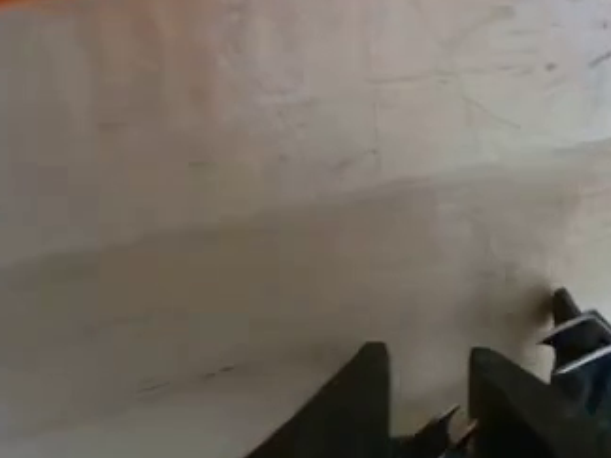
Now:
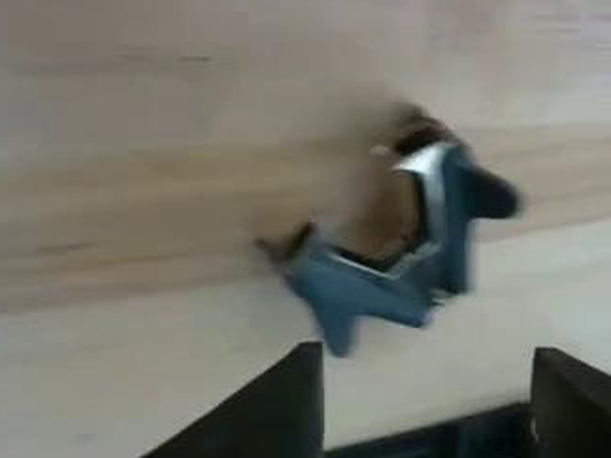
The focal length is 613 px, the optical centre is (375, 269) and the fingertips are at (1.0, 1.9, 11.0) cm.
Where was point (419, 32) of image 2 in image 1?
[463, 276]
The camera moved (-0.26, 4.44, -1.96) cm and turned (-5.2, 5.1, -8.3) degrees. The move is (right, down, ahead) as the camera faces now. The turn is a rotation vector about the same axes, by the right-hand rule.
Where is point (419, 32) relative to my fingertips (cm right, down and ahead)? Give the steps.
Match in image 1: (463, 276)
Lens distortion: small
With the camera's turn undone = (463, 276) rotated by (5.2, -5.1, 8.3) degrees = (410, 229)
Shift in y = 229 - 32 = 197 px
Pixels from centre = 229 - 269 = -40 px
Depth = (focal length × move down - pixels from centre × move ahead) / shift = (613 × 4.44 - (-40) × (-1.96)) / 197 = (2721.72 - 78.4) / 197 = 2643.32 / 197 = 13.4 cm
Right of the camera = (x - centre x) × depth / focal length = (419 - 375) × 13.4 / 613 = 1.0 cm
Down from the camera = (y - centre y) × depth / focal length = (32 - 269) × 13.4 / 613 = -5.2 cm
Offset = (right, down, depth) - fingertips = (1.0, -5.2, 13.4) - (1.0, 1.9, 11.0) = (0.0, -7.1, 2.4) cm
Is that point where the fingertips would close? no
